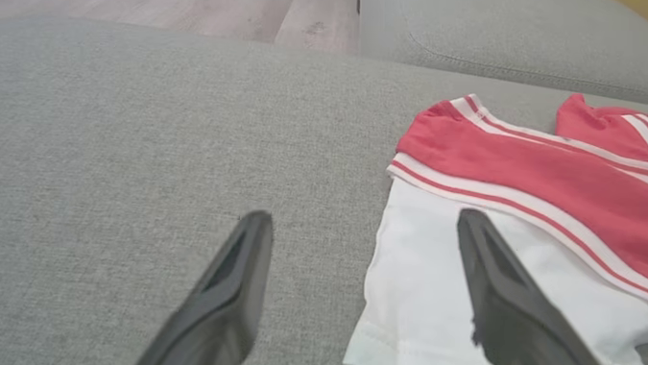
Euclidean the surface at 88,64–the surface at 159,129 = 0.112 m.
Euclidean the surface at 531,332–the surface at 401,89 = 0.321 m.
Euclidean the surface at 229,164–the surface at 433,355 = 0.150 m.
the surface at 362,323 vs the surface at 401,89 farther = The surface at 401,89.
